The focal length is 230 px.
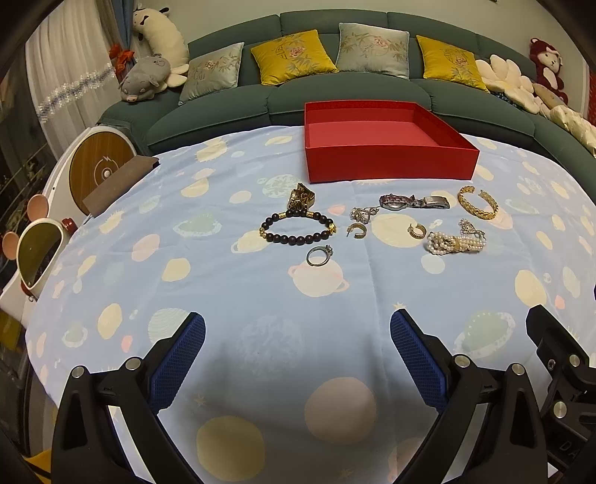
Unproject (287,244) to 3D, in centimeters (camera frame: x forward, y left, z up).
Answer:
(22.2, 1.2, 0.6)

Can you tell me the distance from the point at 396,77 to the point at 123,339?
135.2 centimetres

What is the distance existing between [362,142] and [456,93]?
0.892 m

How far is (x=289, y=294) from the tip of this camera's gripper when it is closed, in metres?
0.055

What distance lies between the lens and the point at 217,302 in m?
0.187

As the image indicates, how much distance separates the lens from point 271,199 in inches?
10.79

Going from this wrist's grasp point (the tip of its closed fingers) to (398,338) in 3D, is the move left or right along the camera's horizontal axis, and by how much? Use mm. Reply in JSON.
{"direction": "right", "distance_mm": 48}

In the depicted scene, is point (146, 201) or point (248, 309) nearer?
point (248, 309)

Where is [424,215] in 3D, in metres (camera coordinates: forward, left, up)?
(0.222, -0.136, 0.037)

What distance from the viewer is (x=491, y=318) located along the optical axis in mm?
136

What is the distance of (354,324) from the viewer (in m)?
0.160

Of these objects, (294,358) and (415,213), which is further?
(415,213)

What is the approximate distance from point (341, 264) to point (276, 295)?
0.201 ft

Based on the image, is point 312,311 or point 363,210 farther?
point 363,210

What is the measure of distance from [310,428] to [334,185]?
0.826ft

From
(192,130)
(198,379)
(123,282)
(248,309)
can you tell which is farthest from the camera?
(192,130)

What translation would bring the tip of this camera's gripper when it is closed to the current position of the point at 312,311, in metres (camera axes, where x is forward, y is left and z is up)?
(0.042, -0.010, -0.012)

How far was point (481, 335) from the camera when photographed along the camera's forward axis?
0.130 m

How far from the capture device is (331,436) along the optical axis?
0.109 metres

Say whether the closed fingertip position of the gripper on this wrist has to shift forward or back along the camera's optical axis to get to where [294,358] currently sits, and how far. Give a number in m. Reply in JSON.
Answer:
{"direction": "forward", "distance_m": 0.019}

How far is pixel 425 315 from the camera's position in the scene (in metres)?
0.154

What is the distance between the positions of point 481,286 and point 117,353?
0.347 m

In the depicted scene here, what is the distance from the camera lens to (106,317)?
7.29 inches

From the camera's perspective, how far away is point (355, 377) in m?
0.134

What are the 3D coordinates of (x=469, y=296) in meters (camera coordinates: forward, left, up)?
(0.154, -0.145, -0.039)

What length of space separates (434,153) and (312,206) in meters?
0.171

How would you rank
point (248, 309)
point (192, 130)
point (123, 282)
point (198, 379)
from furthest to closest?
point (192, 130)
point (123, 282)
point (248, 309)
point (198, 379)
